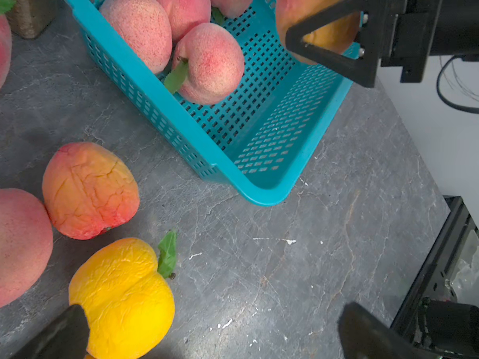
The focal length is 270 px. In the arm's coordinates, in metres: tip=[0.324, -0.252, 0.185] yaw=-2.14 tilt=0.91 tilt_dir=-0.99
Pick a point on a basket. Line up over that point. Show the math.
Basket: at (245, 140)
Where the gripper would land: (141, 291)
Gap right in the picture ≈ 0.134 m
Gap up in the picture ≈ 0.157 m
Picture right, in the arm's axes = (cos(yaw), sin(yaw)) = (cos(-2.14), sin(-2.14)) = (-0.539, -0.842)
Picture up, in the arm's axes = (-sin(yaw), cos(yaw)) = (0.842, -0.539)
Move = gap right · picture right + gap up · picture up = 0.134 · (-0.539, -0.842) + 0.157 · (0.842, -0.539) = (0.060, -0.197) m
Goal = tip + move = (0.324, -0.252) + (0.060, -0.197) = (0.384, -0.449) m
Length of the move = √(0.060² + (-0.197)²) = 0.206 m
Lined up to begin with (within 0.02 m)? 0.206 ≥ 0.02, so no
